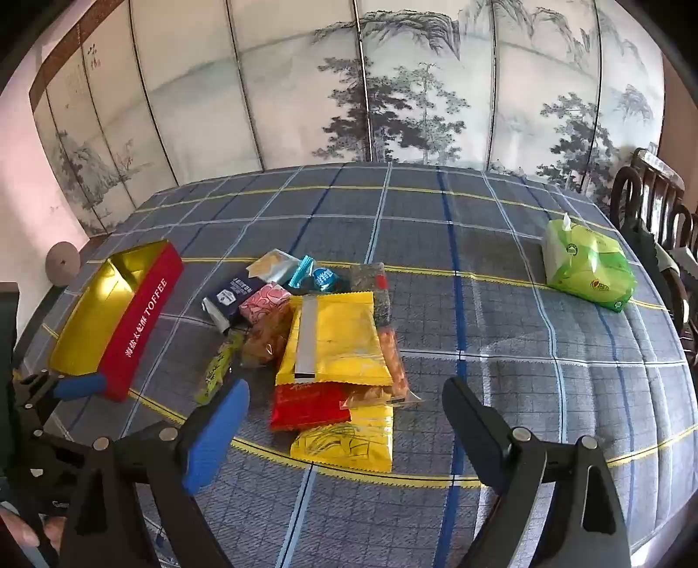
### Nearer to camera: the spot at (x=390, y=166), or the spot at (x=284, y=81)? Answer in JSON.
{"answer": "spot at (x=390, y=166)"}

### How far is the spot at (x=440, y=244) from me, looking through this camera in inches? Answer in JSON.
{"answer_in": 12.8}

### If I drew a straight line from the spot at (x=359, y=475) to the spot at (x=440, y=244), how long would it be in inches? Answer in JSON.
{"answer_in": 11.0}

### Between the spot at (x=388, y=308) and the spot at (x=359, y=475), which is nearer the lens? Answer in JSON.
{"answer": "spot at (x=359, y=475)"}

### From where this photo was taken, how far away is the spot at (x=506, y=397) in inches? Answer in JSON.
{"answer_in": 7.2}

